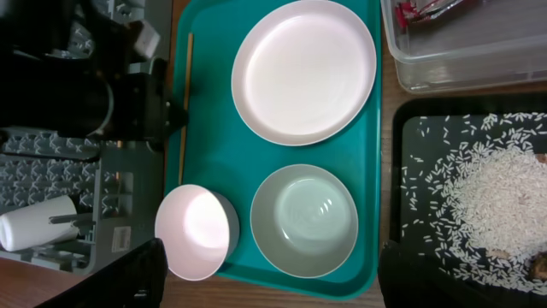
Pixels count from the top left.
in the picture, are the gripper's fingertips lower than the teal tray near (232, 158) Yes.
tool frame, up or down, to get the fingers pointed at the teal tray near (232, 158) Go down.
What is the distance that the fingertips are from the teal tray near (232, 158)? The teal tray near (232, 158) is 30.6 centimeters away.
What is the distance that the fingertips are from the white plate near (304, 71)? The white plate near (304, 71) is 30.2 centimeters away.
